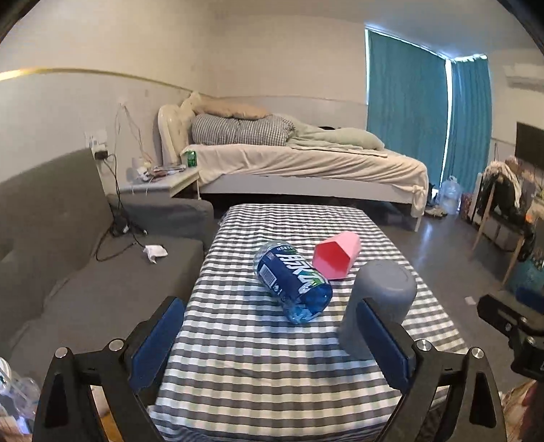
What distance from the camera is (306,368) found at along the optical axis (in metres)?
0.20

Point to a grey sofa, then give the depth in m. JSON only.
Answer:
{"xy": [79, 261], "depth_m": 0.616}

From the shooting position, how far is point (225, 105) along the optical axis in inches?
69.34

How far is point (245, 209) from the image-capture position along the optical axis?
0.61m

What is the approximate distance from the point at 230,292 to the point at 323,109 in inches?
113.60

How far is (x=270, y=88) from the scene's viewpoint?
99.59 inches

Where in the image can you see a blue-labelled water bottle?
[293,280]

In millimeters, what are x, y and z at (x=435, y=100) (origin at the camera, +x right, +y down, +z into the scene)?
(2521, -1920, 2349)

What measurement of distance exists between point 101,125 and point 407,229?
229.5 centimetres

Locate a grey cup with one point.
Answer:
(380, 304)

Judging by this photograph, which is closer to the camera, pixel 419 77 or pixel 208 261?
pixel 208 261

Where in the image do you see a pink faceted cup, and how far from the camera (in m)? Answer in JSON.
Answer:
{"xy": [337, 255], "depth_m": 0.321}

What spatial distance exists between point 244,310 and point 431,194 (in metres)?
3.55

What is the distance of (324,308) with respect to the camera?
263 millimetres

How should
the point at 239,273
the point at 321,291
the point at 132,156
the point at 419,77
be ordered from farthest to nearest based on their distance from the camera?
the point at 419,77 → the point at 132,156 → the point at 239,273 → the point at 321,291

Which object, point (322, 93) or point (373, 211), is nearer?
point (373, 211)

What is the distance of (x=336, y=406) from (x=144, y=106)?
1714mm

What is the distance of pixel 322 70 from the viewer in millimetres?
2412

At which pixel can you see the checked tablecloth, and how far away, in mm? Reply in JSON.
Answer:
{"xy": [277, 369], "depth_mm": 195}

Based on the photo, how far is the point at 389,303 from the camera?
16.6cm

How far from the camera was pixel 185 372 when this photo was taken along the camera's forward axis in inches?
7.14

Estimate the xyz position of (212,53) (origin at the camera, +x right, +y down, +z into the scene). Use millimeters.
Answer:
(-754, -2210, 2220)
